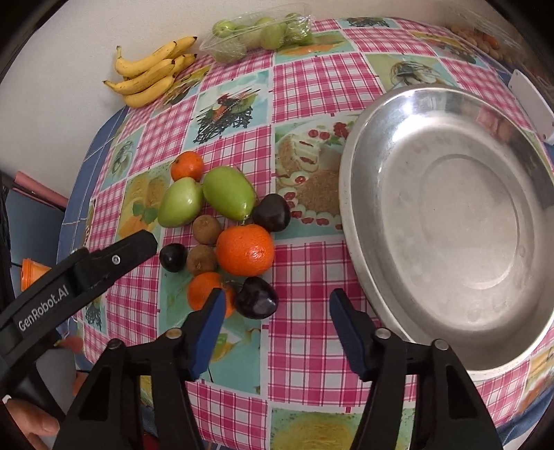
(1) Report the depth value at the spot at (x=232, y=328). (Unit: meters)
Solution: roughly 0.155 m
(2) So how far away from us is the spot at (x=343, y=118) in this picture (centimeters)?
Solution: roughly 16.9 cm
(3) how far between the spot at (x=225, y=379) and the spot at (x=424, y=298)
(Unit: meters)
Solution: roughly 0.165 m
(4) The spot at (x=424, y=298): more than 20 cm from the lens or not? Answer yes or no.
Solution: no
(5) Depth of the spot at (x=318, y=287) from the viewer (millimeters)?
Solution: roughly 144 mm
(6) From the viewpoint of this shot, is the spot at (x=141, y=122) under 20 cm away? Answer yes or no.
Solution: no
